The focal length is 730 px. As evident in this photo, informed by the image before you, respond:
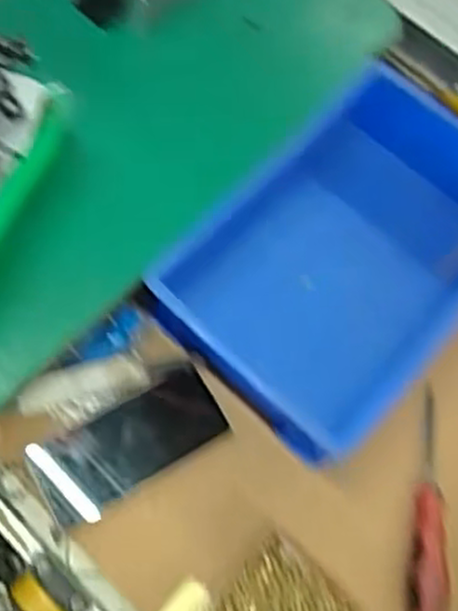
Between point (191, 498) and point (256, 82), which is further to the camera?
point (256, 82)

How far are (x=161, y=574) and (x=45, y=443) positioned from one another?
0.441 feet

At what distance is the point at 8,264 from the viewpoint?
1.802 feet

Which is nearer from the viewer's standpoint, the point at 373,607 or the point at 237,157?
the point at 373,607

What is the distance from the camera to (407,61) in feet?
2.30

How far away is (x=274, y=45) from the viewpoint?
0.66 meters

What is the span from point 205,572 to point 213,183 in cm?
31.6

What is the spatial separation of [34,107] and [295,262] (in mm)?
269

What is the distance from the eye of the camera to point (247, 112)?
25.62 inches

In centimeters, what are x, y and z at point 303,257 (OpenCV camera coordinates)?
(6.6, -4.5, 66.5)

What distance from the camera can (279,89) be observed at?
657 millimetres

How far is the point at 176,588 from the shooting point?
55.6cm

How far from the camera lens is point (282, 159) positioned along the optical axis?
0.65 metres

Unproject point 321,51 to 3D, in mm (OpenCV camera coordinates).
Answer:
(84, -235, 670)

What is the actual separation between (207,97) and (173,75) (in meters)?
0.04

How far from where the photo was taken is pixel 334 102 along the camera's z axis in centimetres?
66.0

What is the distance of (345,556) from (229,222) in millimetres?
286

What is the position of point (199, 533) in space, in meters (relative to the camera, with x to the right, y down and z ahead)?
(-0.025, 0.173, 0.570)

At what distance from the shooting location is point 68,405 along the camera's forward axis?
23.42 inches

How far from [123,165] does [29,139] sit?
0.10 metres
